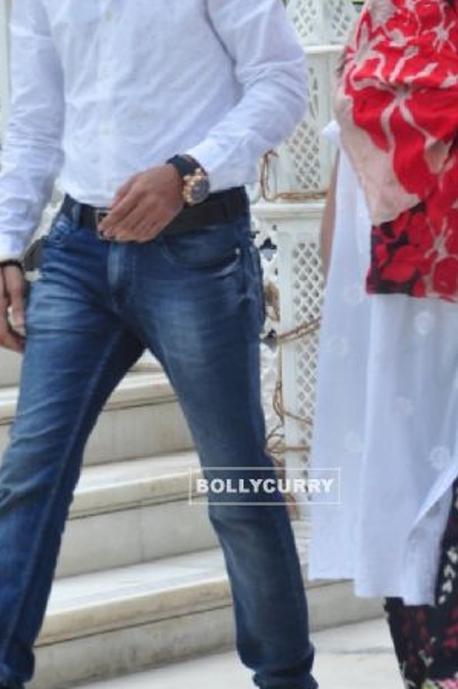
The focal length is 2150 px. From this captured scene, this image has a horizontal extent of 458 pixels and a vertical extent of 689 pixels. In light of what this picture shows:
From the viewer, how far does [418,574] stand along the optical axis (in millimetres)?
3664

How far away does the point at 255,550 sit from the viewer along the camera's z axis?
4.00 m

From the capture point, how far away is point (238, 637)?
13.6 ft

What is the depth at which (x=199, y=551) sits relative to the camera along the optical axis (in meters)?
5.46

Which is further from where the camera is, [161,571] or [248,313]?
[161,571]

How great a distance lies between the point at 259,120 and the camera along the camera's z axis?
375cm

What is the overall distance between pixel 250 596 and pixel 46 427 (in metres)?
0.56

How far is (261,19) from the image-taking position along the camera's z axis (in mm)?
3800

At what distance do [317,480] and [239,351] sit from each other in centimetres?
27

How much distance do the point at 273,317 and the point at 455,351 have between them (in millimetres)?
2174

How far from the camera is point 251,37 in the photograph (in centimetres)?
380

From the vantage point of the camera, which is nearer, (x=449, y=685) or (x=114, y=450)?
(x=449, y=685)

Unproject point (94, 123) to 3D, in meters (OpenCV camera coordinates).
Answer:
(-0.24, -0.39, 3.82)

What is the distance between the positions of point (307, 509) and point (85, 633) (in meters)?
1.20

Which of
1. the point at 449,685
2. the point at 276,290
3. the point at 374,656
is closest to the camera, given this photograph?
the point at 449,685

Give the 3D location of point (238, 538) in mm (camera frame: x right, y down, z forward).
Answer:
(17, 358, 3998)

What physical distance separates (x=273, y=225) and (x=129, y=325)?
2017mm

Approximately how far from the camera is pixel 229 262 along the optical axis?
150 inches

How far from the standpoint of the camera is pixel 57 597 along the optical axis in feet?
16.0

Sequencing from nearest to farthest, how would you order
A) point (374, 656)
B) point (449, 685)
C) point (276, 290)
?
point (449, 685) < point (374, 656) < point (276, 290)

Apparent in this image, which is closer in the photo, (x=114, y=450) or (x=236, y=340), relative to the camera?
(x=236, y=340)

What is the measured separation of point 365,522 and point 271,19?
2.98 ft

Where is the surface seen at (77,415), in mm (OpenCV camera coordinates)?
(-267, 125, 3807)
